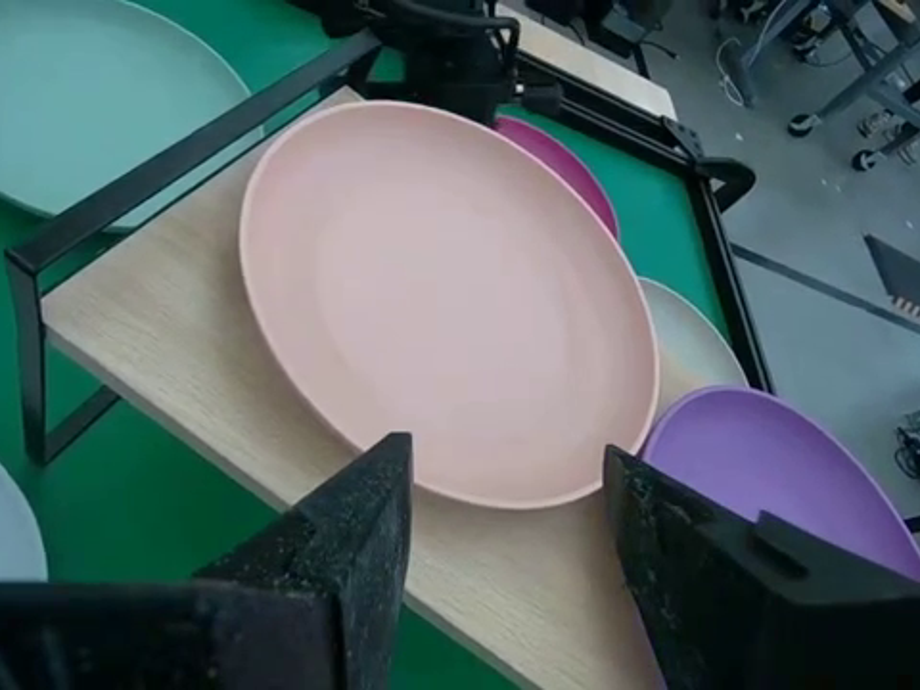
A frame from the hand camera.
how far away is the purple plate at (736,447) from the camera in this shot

about 12.5 in

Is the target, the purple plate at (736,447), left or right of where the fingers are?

right

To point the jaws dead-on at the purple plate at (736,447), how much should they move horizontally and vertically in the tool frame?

right by 5.6 in, then down by 4.1 in

